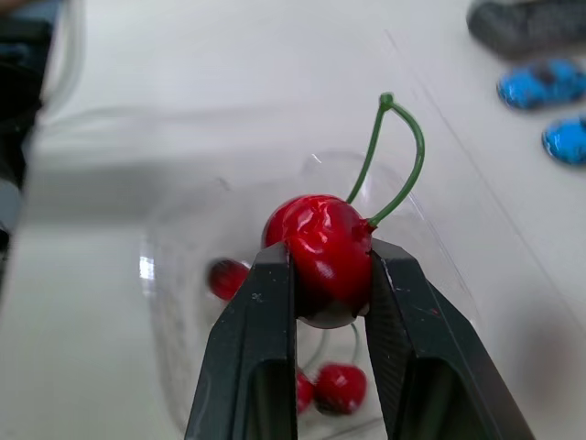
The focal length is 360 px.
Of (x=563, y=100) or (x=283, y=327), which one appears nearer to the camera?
(x=283, y=327)

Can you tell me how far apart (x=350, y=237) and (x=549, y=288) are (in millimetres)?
256

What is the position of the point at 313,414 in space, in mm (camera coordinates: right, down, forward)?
(11, 115, 213)

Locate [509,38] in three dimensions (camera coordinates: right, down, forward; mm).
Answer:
(237, -203, 397)

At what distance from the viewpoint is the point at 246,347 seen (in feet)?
0.199

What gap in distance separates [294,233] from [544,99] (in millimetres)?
390

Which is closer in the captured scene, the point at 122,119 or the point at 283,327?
the point at 283,327

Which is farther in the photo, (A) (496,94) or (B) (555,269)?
(A) (496,94)

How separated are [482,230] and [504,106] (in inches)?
6.67

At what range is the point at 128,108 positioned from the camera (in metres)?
0.363

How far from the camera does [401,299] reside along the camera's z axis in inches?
2.65

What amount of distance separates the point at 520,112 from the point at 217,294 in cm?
35.6

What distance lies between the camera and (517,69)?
1.340 ft

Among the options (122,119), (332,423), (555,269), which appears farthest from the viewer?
(122,119)

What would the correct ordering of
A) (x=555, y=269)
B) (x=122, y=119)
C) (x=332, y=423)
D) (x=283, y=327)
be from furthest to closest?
1. (x=122, y=119)
2. (x=555, y=269)
3. (x=332, y=423)
4. (x=283, y=327)

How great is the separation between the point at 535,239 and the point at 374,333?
0.271 metres

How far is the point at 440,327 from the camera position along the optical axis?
2.46 inches

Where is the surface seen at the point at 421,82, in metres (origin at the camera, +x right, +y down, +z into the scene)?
(0.139, -0.153, 0.396)

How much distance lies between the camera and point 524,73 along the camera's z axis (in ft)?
1.218

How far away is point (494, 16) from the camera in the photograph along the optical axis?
411 mm

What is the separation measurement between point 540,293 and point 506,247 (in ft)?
0.132

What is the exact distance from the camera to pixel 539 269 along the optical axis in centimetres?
27.2

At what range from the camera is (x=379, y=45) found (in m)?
0.432
